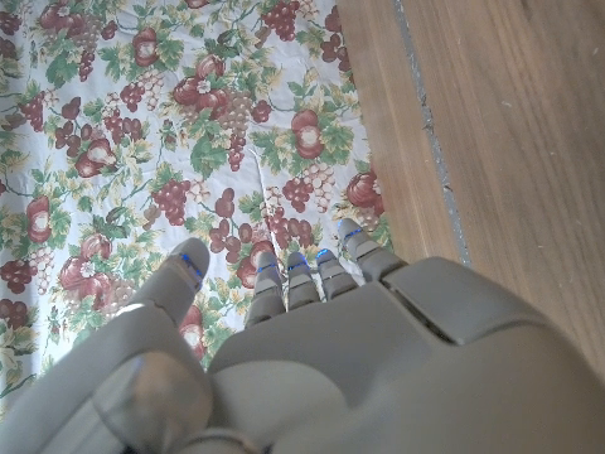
point [71, 96] camera distance: 62.9 centimeters.
extra depth of point [358, 76] over point [437, 37]: 29.2 centimeters.
depth to point [402, 92]: 34.0 centimeters.
real distance point [437, 37] to point [358, 76]: 31.3 centimeters.
depth reading for point [177, 105]: 60.1 centimeters.
Distance (point [514, 80], point [57, 143]): 80.5 centimeters.
farther object (point [514, 80] | point [57, 143]): Point [57, 143].
point [71, 96] / point [402, 92] distance: 71.6 centimeters.
